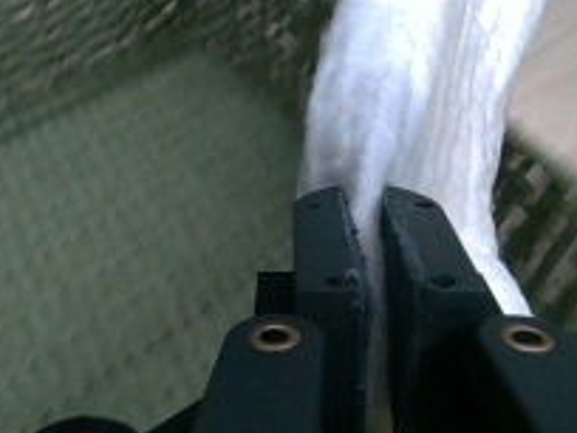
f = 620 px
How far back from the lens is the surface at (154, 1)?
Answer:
About 39.5cm
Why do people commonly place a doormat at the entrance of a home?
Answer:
A doormat allows people to wipe dirt and moisture from their shoes before entering.
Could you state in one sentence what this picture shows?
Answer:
The picture shows a dark two-jawed gripper at a soft white fabric item, over a green woven-looking surface.
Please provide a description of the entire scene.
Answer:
A dark gripper with two jaws is positioned at a piece of soft white fabric. Beneath and around it is a green, textured surface with a woven-looking border, resembling the inside of a basket. A patch of pale, light brown surface is visible at the right side.
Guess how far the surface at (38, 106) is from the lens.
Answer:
About 38.1cm
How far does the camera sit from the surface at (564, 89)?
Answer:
About 39.0cm
